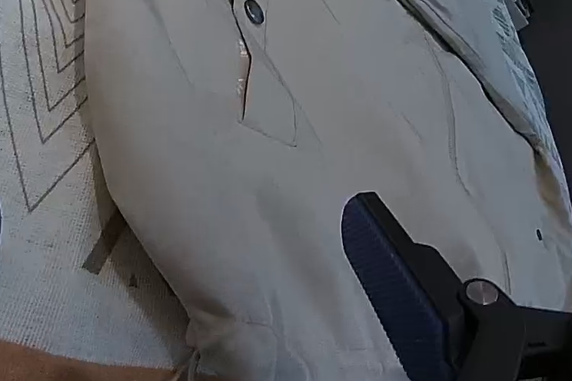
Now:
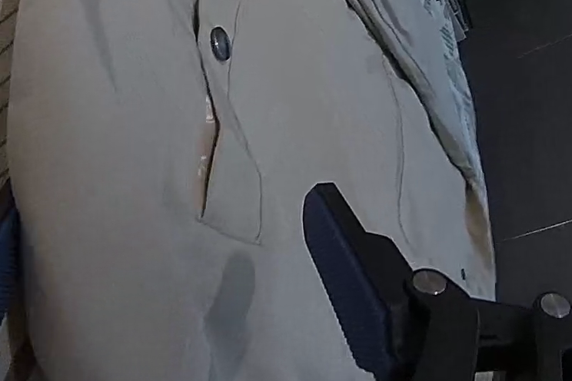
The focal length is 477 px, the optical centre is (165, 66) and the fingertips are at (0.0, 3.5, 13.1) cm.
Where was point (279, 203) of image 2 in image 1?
[317, 131]
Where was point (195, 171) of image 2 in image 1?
[234, 89]
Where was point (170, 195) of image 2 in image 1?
[215, 105]
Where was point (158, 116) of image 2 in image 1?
[201, 49]
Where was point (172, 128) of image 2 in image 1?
[213, 61]
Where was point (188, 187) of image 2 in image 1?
[230, 100]
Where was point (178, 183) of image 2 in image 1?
[221, 97]
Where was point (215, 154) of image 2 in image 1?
[250, 77]
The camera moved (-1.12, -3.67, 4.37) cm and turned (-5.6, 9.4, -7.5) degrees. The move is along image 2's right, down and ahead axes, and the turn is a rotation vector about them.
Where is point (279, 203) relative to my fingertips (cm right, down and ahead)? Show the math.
In image 1: (317, 131)
Lens distortion: small
With the camera's turn undone = (317, 131) rotated by (5.6, -9.4, 7.5) degrees = (227, 96)
Parallax in y = 96 − 203 = -107 px
Pixels from centre = 96 − 66 = 30 px
Depth = (focal length × move down − pixels from centre × move ahead) / parallax = (477 × (-3.67) − 30 × 4.37) / (-107) = (-1750.59 − 131.1) / (-107) = -1881.69 / (-107) = 17.6 cm
Right of the camera ≈ 4.5 cm
Down from the camera ≈ 5.3 cm
From the fingertips = (right, down, depth) − fingertips = (4.5, 5.3, 17.6) − (0.0, 3.5, 13.1) = (4.5, 1.8, 4.5) cm
Would closing now pinch that exact spot? no
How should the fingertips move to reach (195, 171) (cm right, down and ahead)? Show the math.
In image 1: (234, 89)
Lens distortion: small
With the camera's turn undone = (234, 89) rotated by (5.6, -9.4, 7.5) degrees = (155, 46)
Parallax in y = 46 − 171 = -125 px
Pixels from centre = 46 − 66 = -20 px
Depth = (focal length × move down − pixels from centre × move ahead) / parallax = (477 × (-3.67) − (-20) × 4.37) / (-125) = (-1750.59 − (-87.4)) / (-125) = -1663.19 / (-125) = 13.3 cm
Right of the camera = (x − centre x) × depth / focal length = (195 − 165) × 13.3 / 477 = 0.8 cm
Down from the camera = (y − centre y) × depth / focal length = (171 − 66) × 13.3 / 477 = 2.9 cm
From the fingertips = (right, down, depth) − fingertips = (0.8, 2.9, 13.3) − (0.0, 3.5, 13.1) = (0.8, -0.6, 0.2) cm
Would closing now pinch that exact spot? yes
